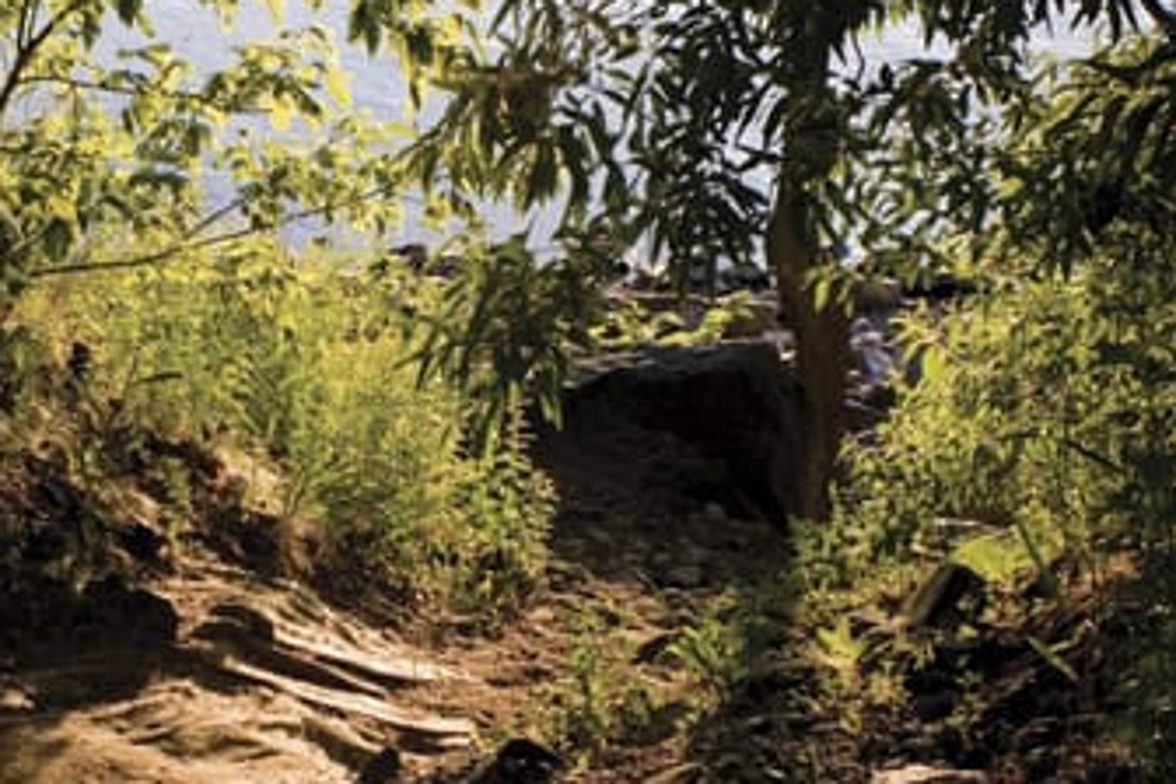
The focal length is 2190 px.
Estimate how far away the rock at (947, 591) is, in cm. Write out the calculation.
Endpoints: (969, 566), (910, 630)
True span ≈ 20.5 cm
Apparent span = sqrt((969 - 910)^2 + (630 - 566)^2) = 87 px
Distance from the camera = focal length * true span / apparent span = 2190 * 20.5 / 87 = 516.0 cm
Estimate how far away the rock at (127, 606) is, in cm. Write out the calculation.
Endpoints: (84, 596), (182, 621)
True span ≈ 32.0 cm
Apparent span = sqrt((182 - 84)^2 + (621 - 596)^2) = 101 px
Distance from the camera = focal length * true span / apparent span = 2190 * 32.0 / 101 = 693.9 cm
